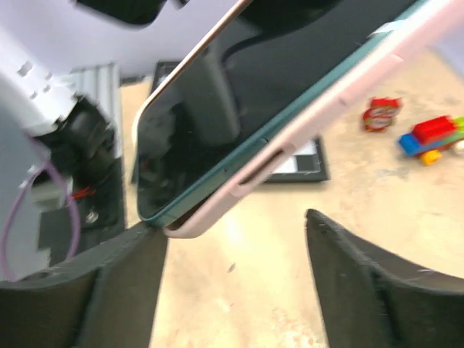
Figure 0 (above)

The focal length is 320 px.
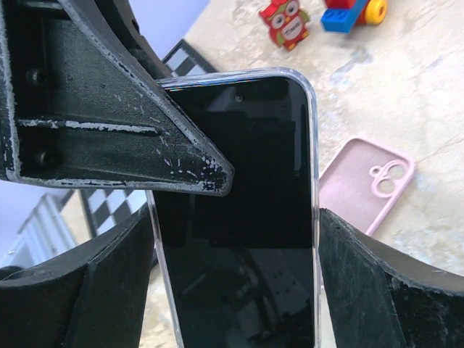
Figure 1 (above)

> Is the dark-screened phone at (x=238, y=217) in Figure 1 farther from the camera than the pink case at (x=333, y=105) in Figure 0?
yes
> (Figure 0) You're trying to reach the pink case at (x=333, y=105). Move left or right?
right
